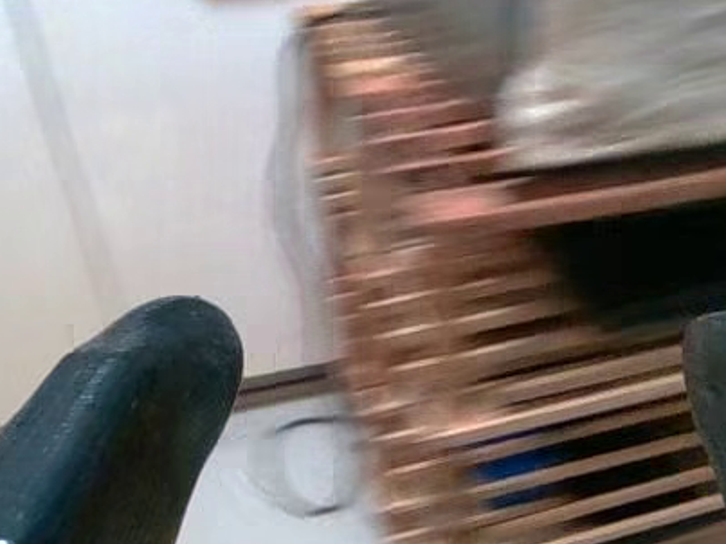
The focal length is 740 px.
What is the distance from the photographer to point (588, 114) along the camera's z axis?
42.2 centimetres

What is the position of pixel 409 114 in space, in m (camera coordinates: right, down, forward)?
(0.035, -0.116, 0.544)

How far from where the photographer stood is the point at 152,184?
2.871ft

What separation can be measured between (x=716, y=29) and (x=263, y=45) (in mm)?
528

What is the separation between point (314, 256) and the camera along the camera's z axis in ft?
3.230

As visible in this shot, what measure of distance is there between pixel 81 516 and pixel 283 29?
81.5 cm

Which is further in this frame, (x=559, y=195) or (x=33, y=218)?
(x=33, y=218)

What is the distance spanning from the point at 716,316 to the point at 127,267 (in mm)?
895

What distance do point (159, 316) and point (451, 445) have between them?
480mm

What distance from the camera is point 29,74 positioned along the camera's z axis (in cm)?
77.6

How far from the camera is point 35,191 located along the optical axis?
0.844m

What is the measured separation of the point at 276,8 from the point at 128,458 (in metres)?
0.801

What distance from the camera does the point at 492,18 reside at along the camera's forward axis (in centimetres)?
42.3

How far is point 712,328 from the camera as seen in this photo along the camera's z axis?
94 millimetres

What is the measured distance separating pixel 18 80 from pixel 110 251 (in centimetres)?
22.4

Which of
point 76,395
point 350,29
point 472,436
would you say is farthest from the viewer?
point 350,29

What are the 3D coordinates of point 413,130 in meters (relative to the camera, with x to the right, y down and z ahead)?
(0.036, -0.099, 0.513)

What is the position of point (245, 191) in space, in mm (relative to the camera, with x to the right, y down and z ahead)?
(-143, -98, 909)

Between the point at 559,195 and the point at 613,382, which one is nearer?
the point at 559,195

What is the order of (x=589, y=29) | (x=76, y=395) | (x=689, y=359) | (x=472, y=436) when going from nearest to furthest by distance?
1. (x=76, y=395)
2. (x=689, y=359)
3. (x=589, y=29)
4. (x=472, y=436)

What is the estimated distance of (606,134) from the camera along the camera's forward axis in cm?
43.1

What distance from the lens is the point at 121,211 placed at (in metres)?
0.882
